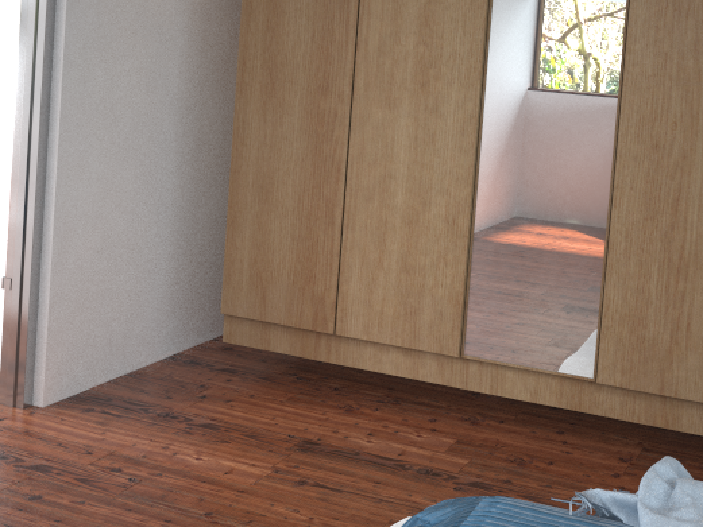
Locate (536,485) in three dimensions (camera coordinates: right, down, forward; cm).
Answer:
(52, 62, 341)

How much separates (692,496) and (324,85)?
1.98 meters

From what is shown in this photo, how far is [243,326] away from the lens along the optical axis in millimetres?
4162

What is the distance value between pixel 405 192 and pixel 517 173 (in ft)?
1.24

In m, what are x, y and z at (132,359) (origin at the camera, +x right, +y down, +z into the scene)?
(-0.76, 0.32, 4.20)

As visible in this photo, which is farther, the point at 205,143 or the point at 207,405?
the point at 205,143

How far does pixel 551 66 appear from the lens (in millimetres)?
3546

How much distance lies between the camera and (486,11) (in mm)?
3592

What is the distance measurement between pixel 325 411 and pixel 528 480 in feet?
2.51

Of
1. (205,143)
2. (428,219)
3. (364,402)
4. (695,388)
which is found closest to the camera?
(695,388)

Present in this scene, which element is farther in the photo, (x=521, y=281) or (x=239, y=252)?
(x=239, y=252)

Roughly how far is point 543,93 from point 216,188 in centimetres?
147

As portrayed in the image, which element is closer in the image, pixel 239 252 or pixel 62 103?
pixel 62 103

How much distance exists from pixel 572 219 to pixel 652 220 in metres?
0.24

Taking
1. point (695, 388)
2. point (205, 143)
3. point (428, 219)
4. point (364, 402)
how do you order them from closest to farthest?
point (695, 388) < point (428, 219) < point (364, 402) < point (205, 143)

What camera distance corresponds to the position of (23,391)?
3747 mm

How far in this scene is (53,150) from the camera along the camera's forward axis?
3.63 m

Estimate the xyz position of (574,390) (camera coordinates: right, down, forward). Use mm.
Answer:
(690, 386, 3700)

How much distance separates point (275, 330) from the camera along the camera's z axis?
411 centimetres

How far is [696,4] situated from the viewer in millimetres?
3325

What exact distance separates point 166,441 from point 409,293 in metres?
0.88

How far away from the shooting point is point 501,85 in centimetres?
362

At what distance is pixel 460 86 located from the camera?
3663 millimetres
